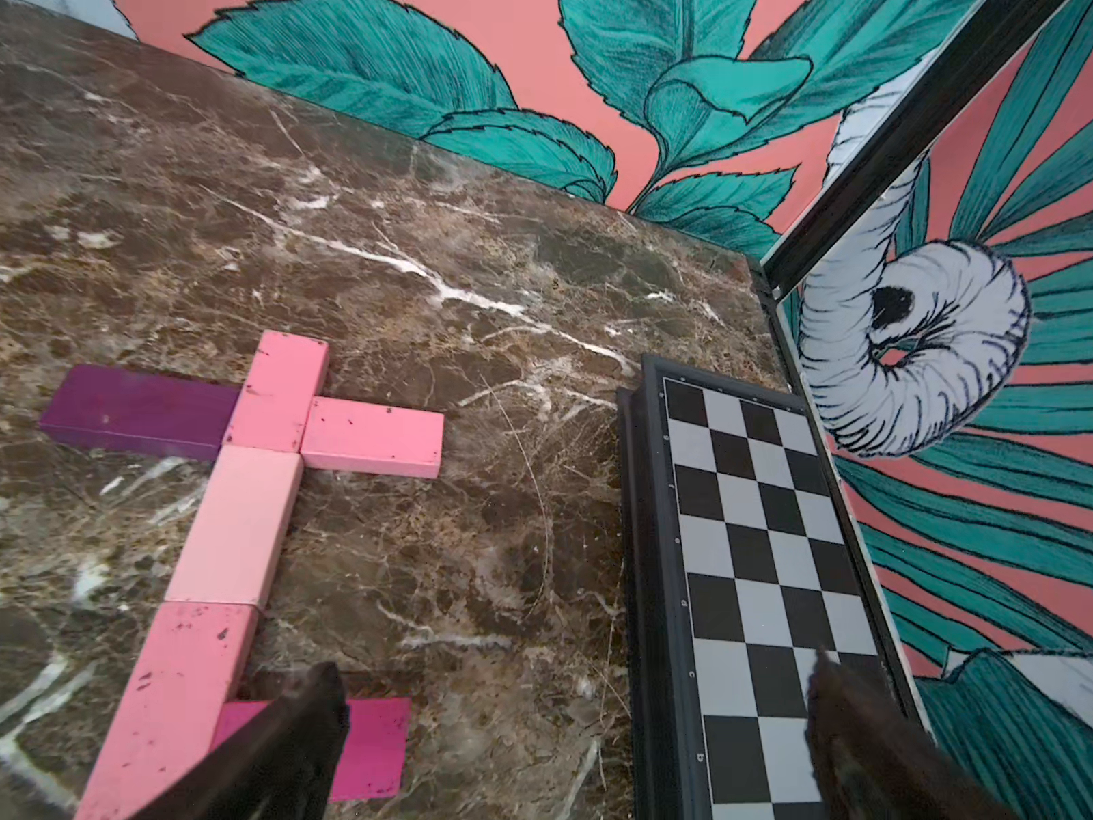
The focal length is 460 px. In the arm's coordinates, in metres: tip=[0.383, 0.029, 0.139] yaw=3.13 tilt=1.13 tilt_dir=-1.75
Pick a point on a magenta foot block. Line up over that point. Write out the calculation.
Magenta foot block: pixel (378, 744)
Spot straight below the gripper: (473, 733)
Gap right in the image ≈ -0.036 m
Gap up in the image ≈ -0.005 m
Image right, in the arm's axes = (cos(yaw), sin(yaw)) = (cos(3.13), sin(3.13)) = (-1.000, 0.012)
Image up, in the arm's axes = (-sin(yaw), cos(yaw)) = (-0.012, -1.000)
Move = gap right · image right + gap up · image up = -0.036 · (-1.000, 0.012) + (-0.005) · (-0.012, -1.000) = (0.036, 0.005) m
New position = tip + move = (0.383, 0.029) + (0.036, 0.005) = (0.419, 0.034) m
Distance to move = √(0.036² + 0.005²) = 0.036 m
Lined up before the move (within 0.02 m)? 0.036 ≥ 0.02, so no
